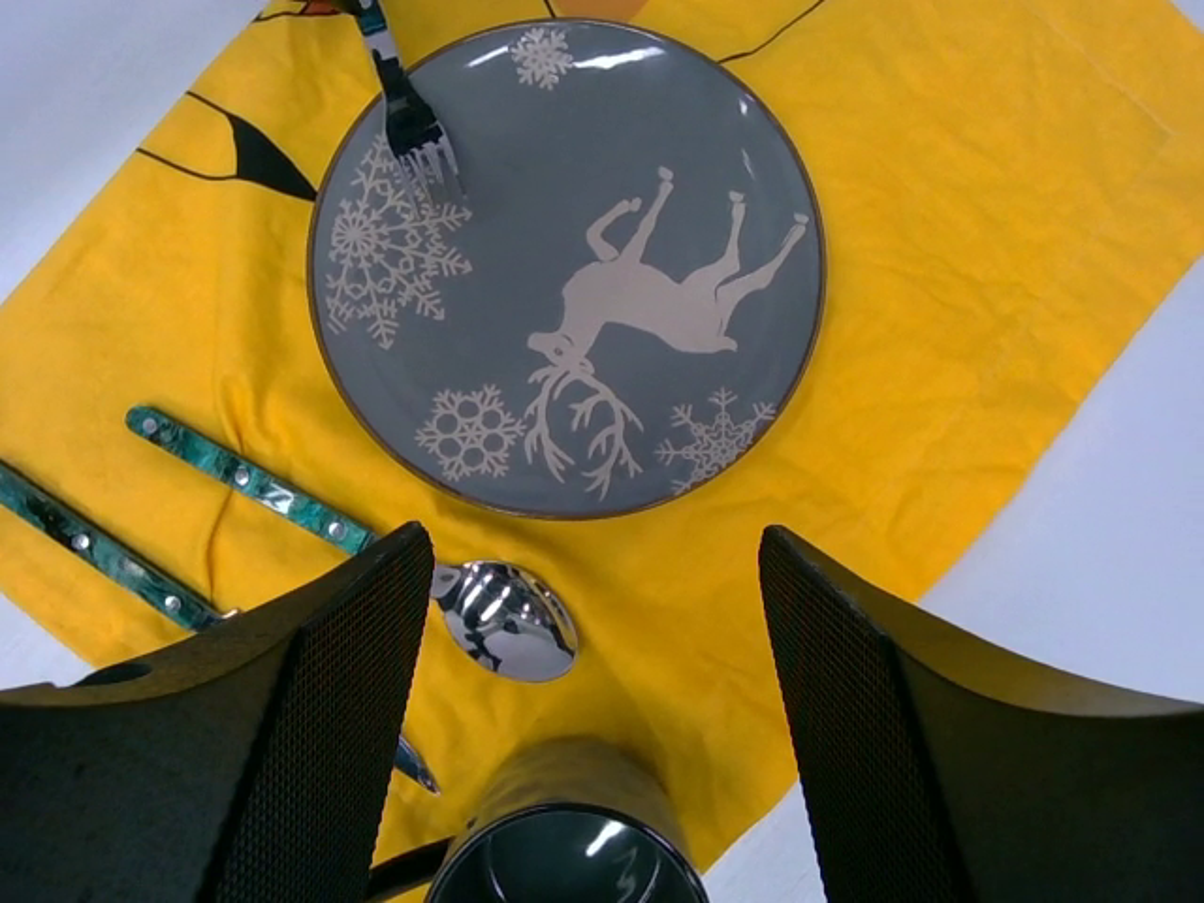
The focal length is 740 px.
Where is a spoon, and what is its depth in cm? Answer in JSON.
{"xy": [503, 616], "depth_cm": 28.7}
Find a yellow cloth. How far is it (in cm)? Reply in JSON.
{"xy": [1005, 151], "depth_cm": 32.8}
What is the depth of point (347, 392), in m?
0.294
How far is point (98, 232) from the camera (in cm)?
31.4
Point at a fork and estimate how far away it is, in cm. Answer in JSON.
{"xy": [416, 136], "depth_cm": 30.8}
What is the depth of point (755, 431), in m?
0.297
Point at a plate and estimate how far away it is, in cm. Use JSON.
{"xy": [570, 343], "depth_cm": 31.2}
